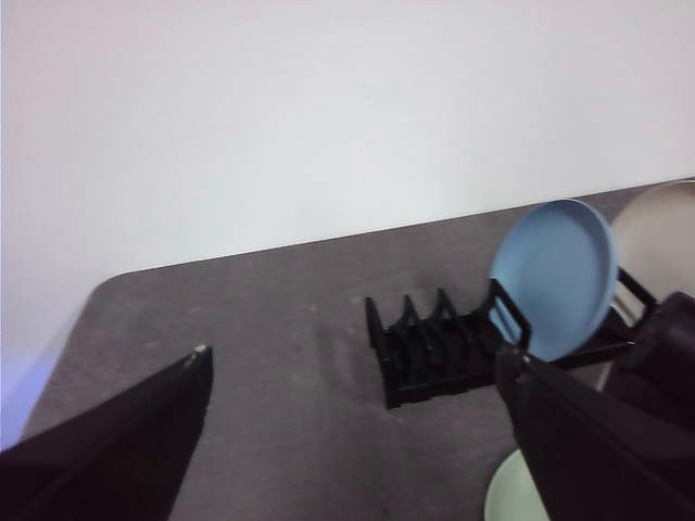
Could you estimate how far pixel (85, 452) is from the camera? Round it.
Pixel (85, 452) sits about 3in away.
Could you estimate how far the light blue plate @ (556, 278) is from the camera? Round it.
The light blue plate @ (556, 278) sits about 24in away.
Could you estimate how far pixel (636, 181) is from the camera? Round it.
Pixel (636, 181) sits about 38in away.
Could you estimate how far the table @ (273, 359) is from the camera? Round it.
The table @ (273, 359) sits about 26in away.
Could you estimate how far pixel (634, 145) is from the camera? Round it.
Pixel (634, 145) sits about 36in away.
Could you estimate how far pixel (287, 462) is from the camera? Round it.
Pixel (287, 462) sits about 21in away.
